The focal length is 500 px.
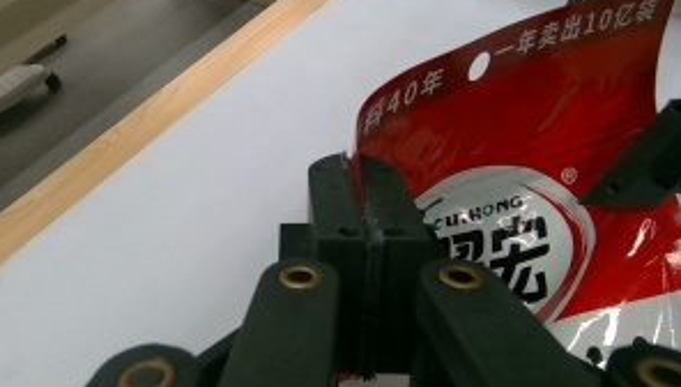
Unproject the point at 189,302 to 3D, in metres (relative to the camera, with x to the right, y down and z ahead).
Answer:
(-0.090, 0.065, 0.295)

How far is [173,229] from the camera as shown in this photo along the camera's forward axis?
0.34m

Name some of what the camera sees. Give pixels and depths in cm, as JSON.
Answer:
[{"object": "packet", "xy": [525, 111], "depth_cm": 14.4}]

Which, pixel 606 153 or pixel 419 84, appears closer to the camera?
pixel 419 84

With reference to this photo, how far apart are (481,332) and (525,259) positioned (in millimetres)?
99

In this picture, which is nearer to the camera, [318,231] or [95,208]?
[318,231]

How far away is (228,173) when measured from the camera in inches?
14.10

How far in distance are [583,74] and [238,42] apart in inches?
16.59

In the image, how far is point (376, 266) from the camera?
0.269 feet

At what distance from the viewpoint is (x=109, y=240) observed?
13.37 inches

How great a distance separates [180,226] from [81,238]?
7.8 centimetres

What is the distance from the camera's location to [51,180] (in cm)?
42.5

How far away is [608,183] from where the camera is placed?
0.511 ft

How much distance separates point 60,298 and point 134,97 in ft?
4.45

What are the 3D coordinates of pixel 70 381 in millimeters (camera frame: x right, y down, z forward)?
(-155, 107, 277)

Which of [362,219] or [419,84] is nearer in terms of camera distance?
[362,219]

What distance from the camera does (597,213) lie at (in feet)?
0.53

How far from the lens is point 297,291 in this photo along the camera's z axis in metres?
0.07
